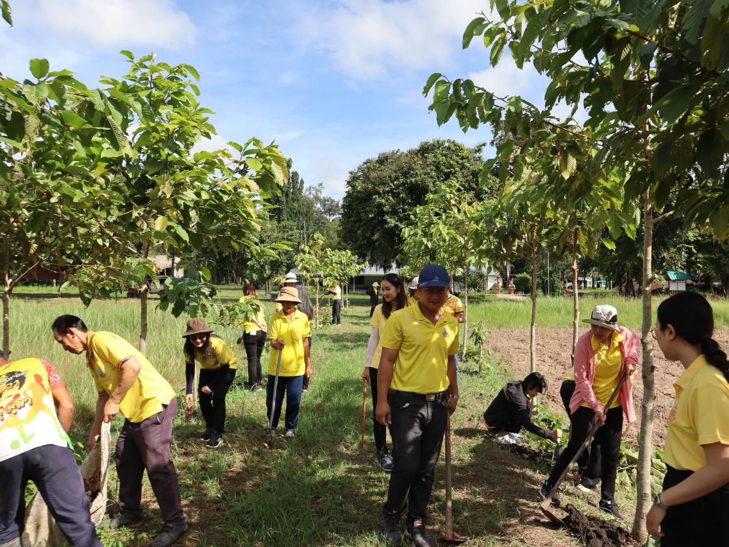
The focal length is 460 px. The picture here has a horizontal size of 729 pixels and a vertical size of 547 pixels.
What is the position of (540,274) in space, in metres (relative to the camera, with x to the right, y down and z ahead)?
(18.76, 0.07, 49.34)

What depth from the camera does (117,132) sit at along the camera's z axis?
2.20m

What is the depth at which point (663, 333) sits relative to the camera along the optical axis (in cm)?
214

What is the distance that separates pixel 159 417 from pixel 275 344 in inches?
78.8

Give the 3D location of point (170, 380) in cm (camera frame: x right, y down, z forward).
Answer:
(-344, 190, 825)

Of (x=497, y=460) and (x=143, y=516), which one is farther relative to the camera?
(x=497, y=460)

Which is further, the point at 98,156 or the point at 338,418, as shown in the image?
the point at 338,418

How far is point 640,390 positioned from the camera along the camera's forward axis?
7.89 meters

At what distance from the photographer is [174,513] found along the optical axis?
3.55m

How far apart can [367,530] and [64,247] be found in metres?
3.56

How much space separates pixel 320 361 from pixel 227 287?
46.2 meters

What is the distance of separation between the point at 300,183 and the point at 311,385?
47.6 metres

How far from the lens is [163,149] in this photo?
11.0 ft

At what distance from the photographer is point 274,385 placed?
5783 mm

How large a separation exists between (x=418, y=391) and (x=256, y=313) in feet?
7.55

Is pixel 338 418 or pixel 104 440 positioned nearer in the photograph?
pixel 104 440

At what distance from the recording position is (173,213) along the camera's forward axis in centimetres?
350

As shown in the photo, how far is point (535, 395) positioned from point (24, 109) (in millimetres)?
5363

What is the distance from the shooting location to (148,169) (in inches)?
130

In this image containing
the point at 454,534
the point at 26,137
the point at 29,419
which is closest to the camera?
the point at 26,137

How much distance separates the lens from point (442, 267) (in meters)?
3.46

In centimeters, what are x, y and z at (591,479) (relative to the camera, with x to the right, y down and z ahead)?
(203, 184, 415)

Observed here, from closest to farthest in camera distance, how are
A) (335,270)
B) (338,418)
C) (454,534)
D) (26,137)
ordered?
(26,137) < (454,534) < (338,418) < (335,270)
